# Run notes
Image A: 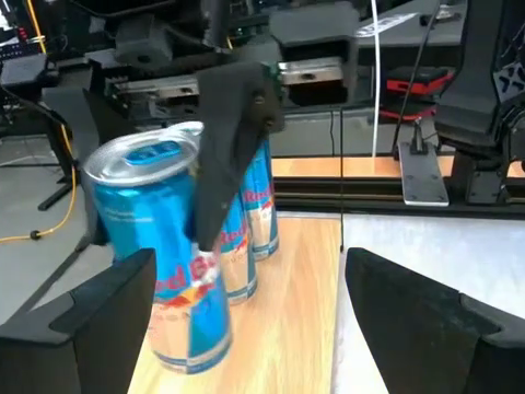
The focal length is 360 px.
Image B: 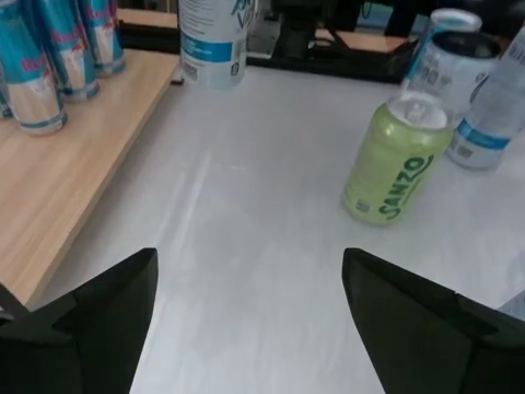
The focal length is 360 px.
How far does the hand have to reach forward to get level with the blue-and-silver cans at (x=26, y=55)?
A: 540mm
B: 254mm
B
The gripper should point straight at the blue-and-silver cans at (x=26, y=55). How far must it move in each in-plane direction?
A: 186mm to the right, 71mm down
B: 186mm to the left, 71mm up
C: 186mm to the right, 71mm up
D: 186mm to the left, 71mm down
B
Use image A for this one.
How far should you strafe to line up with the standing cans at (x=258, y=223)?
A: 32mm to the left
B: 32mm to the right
B
